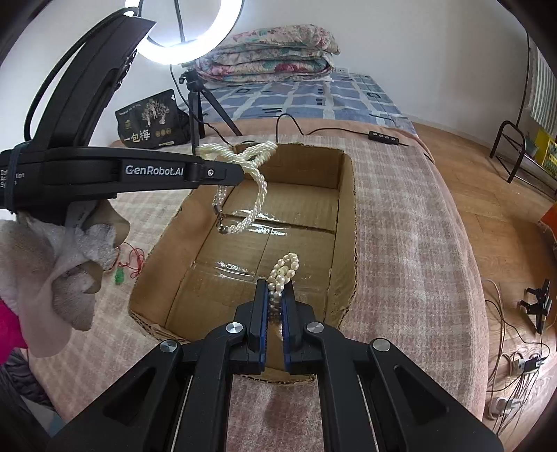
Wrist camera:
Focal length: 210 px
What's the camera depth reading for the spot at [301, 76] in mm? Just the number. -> 849
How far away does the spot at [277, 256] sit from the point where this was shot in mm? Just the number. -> 233
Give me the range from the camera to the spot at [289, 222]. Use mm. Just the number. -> 260
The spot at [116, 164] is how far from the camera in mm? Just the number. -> 63
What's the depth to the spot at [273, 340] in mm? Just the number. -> 167
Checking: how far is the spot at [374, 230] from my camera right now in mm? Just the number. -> 242
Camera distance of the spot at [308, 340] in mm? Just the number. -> 75
